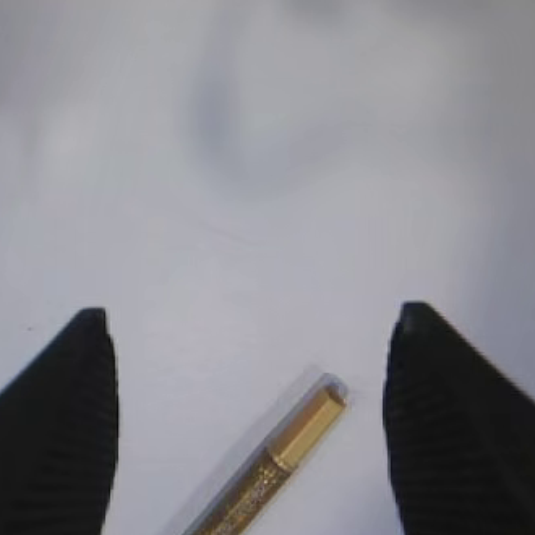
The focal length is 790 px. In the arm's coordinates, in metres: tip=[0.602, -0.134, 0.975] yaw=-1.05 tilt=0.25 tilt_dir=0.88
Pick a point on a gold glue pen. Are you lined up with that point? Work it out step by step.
Gold glue pen: at (261, 490)
Spot straight below the gripper: (280, 135)
Gap right in the image: about -0.006 m
Gap up in the image: about -0.134 m
Image right, in the arm's axes = (cos(yaw), sin(yaw)) = (cos(-1.05), sin(-1.05)) = (0.498, -0.867)
Image up, in the arm's axes = (-sin(yaw), cos(yaw)) = (0.867, 0.498)
Move = gap right * image right + gap up * image up = -0.006 * (0.498, -0.867) + (-0.134) * (0.867, 0.498) = (-0.119, -0.062) m
New position = tip + move = (0.602, -0.134) + (-0.119, -0.062) = (0.483, -0.196) m
Distance to move = sqrt((-0.119)^2 + (-0.062)^2) = 0.134 m
Lined up (within 0.02 m)? 0.134 >= 0.02, so no
